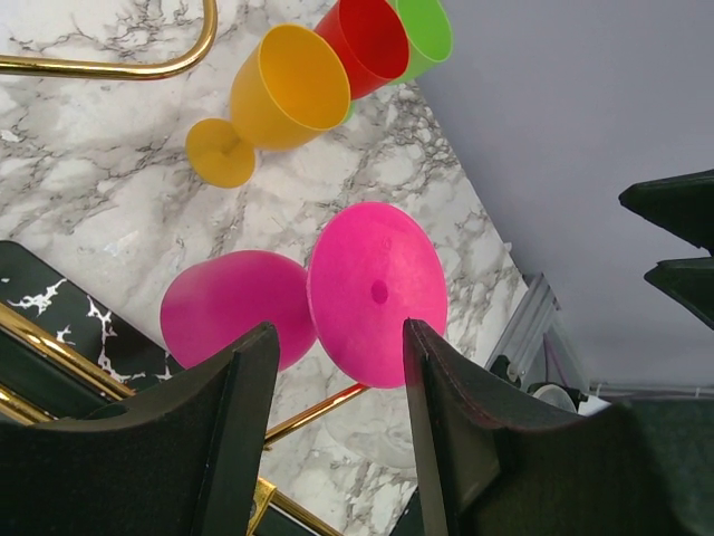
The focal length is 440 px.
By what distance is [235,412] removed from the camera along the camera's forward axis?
0.313 feet

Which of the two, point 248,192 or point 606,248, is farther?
point 606,248

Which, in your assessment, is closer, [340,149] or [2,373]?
[2,373]

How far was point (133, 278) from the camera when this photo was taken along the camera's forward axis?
0.387 m

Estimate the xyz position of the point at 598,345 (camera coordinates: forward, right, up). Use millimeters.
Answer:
(844, 461, -139)

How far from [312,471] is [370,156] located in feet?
1.307

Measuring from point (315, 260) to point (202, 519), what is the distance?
3.70 inches

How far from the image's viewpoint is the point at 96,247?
0.372m

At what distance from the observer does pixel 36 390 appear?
111mm

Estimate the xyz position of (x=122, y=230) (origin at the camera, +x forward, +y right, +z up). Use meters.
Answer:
(0.386, -0.213, 0.039)

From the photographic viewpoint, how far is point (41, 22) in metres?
0.370

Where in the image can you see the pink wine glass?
(377, 292)

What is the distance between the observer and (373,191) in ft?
1.933

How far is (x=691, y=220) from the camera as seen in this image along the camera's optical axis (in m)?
0.256

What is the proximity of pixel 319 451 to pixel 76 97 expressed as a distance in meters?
0.417

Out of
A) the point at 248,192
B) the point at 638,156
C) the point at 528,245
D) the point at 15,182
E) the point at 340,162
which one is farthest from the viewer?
the point at 528,245

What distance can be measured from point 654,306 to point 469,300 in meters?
0.322

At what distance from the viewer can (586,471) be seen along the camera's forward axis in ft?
0.124
